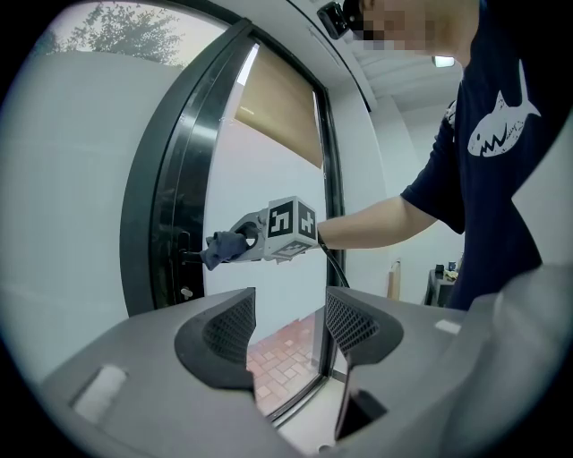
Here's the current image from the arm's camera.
deeper of the spot at [259, 192] and the spot at [233, 255] ... spot at [259, 192]
deeper of the cloth at [224, 250] and the spot at [293, 152] ... spot at [293, 152]
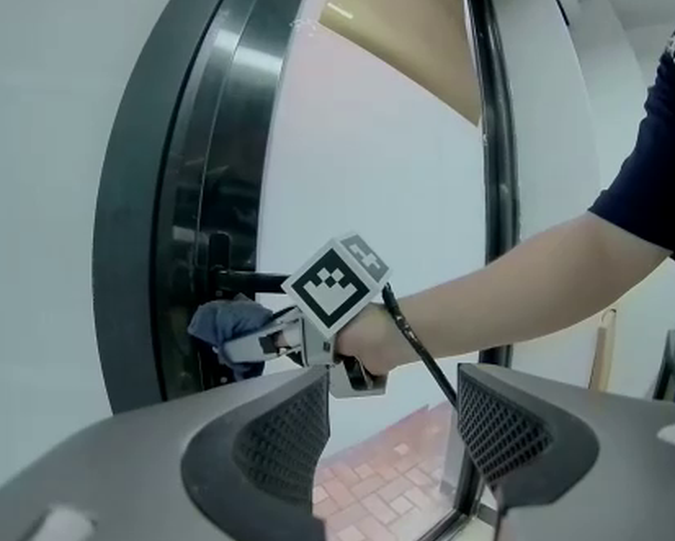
deeper of the spot at [388, 49] and the cloth at [231, 326] ... spot at [388, 49]
deeper of the spot at [429, 48] and the spot at [330, 339] ... spot at [429, 48]
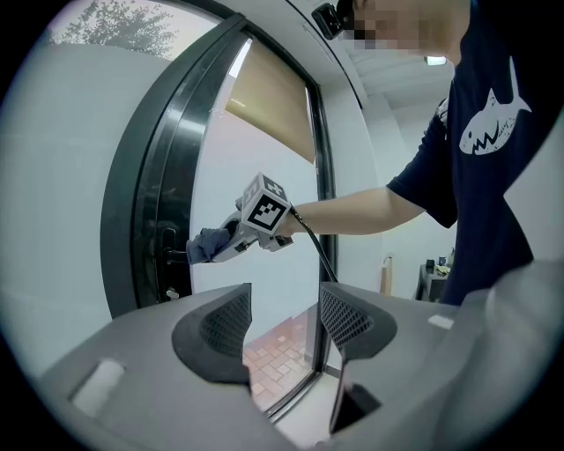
deeper of the handle at [171, 255] and the spot at [315, 107] ... spot at [315, 107]
deeper of the spot at [179, 244] and the spot at [393, 274] ... spot at [393, 274]
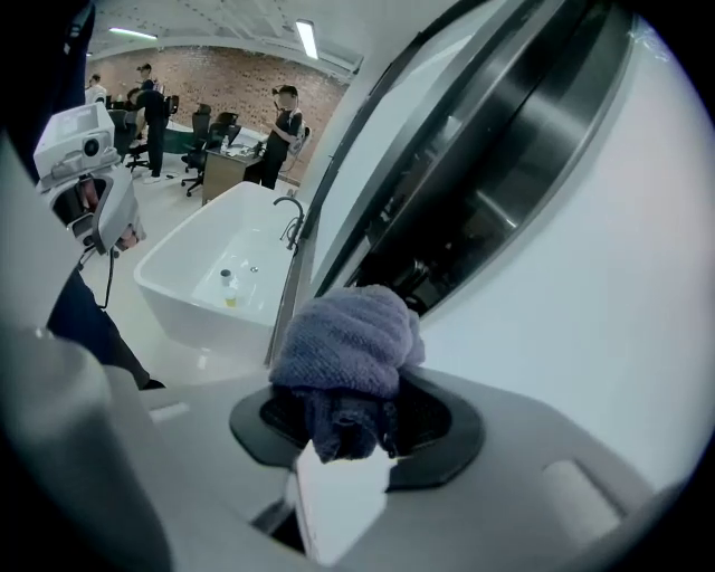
deeper of the spot at [349, 274] and the cloth at [353, 336] ... spot at [349, 274]
deeper of the spot at [287, 223] and the spot at [429, 274] ... spot at [287, 223]
